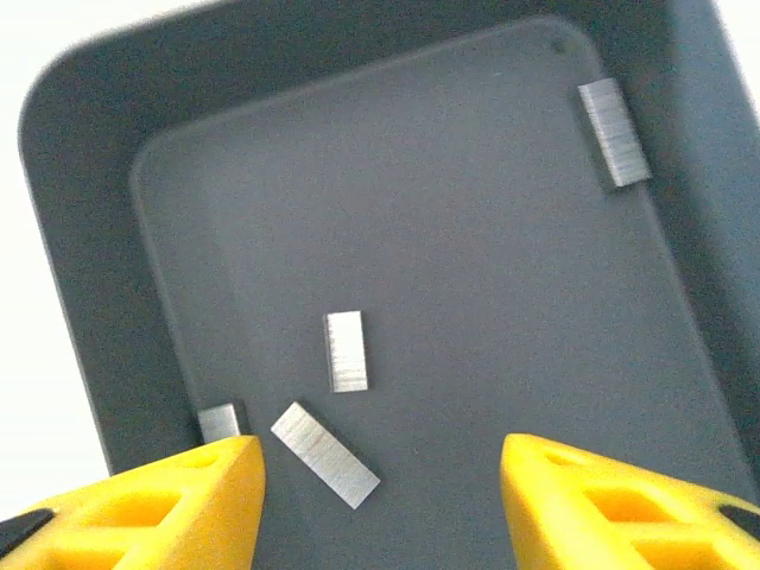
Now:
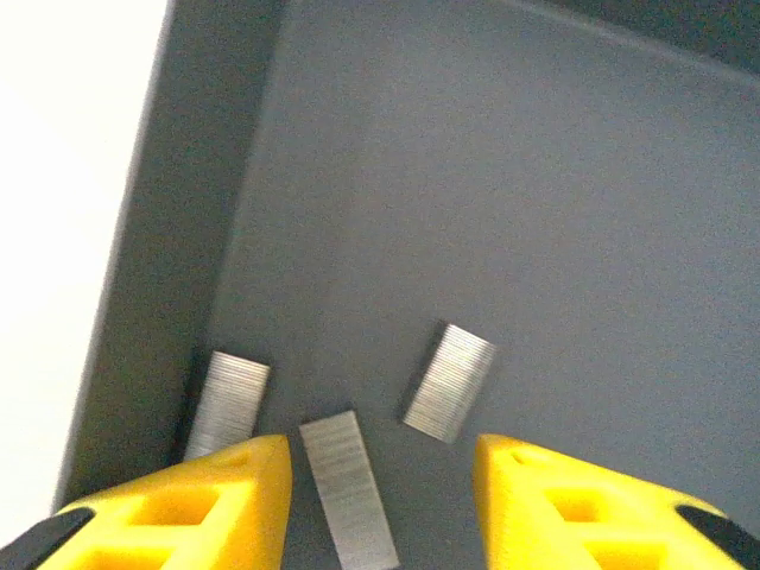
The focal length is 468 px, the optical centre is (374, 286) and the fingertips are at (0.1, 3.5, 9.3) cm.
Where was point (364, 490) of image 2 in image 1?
[332, 447]
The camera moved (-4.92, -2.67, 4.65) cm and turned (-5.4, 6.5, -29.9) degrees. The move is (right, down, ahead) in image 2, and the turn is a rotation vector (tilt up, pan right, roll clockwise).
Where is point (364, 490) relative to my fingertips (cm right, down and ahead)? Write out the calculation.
In image 1: (332, 447)
Lens distortion: small
Without the rotation = (332, 447) rotated by (5.4, -6.5, 29.9) degrees = (218, 349)
Shift in x = 218 - 364 = -146 px
Pixels from centre = 218 - 374 = -156 px
Depth = (focal length * move right - pixels from centre * move ahead) / shift = (468 * (-4.92) - (-156) * 4.65) / (-146) = (-2302.56 - (-725.4)) / (-146) = -1577.16 / (-146) = 10.8 cm
Right of the camera = (x - centre x) * depth / focal length = (364 - 374) * 10.8 / 468 = -0.2 cm
Down from the camera = (y - centre y) * depth / focal length = (490 - 286) * 10.8 / 468 = 4.7 cm
Offset = (right, down, depth) - fingertips = (-0.2, 4.7, 10.8) - (0.1, 3.5, 9.3) = (-0.3, 1.2, 1.5) cm
Is that point where the fingertips would close? maybe
